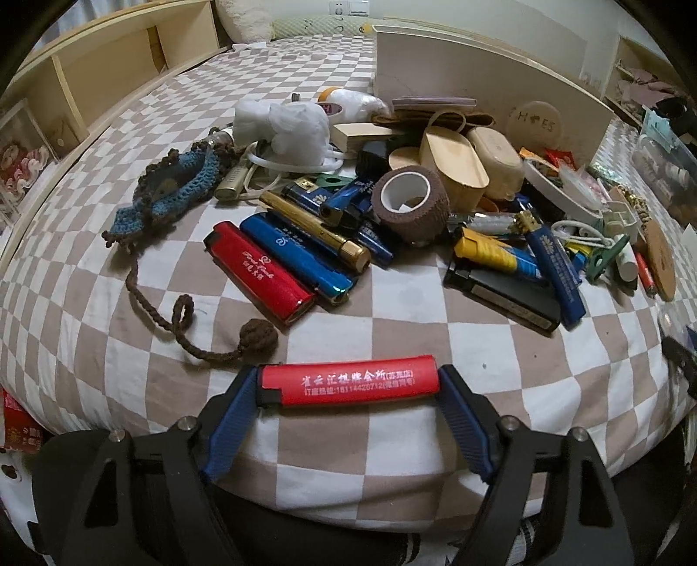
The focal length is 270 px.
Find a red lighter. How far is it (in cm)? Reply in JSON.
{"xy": [262, 276], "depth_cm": 12.9}
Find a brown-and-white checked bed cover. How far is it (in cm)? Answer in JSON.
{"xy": [376, 472], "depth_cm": 9.7}
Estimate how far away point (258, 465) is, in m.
0.096
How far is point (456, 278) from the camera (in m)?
0.139
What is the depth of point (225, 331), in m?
0.121
